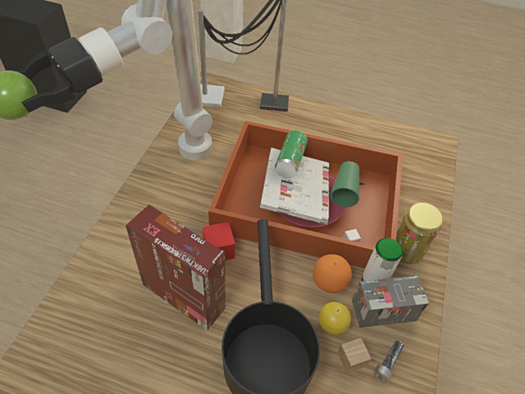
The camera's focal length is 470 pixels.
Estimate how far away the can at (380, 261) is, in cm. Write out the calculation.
Physical span ≈ 5.0 cm
Edges: (370, 257), (395, 268)
Span in the image = sqrt((395 - 370)^2 + (268 - 257)^2) = 27 px
Depth = focal length * physical span / span in the image = 470 * 5.0 / 27 = 87.0 cm
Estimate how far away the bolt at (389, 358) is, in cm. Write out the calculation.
Physical span ≈ 8.3 cm
Edges: (379, 380), (399, 340)
Span in the image = sqrt((399 - 379)^2 + (380 - 340)^2) = 45 px
Depth = focal length * physical span / span in the image = 470 * 8.3 / 45 = 86.7 cm
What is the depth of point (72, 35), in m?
2.696
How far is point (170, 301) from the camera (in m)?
0.932
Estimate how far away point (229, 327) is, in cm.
83.3
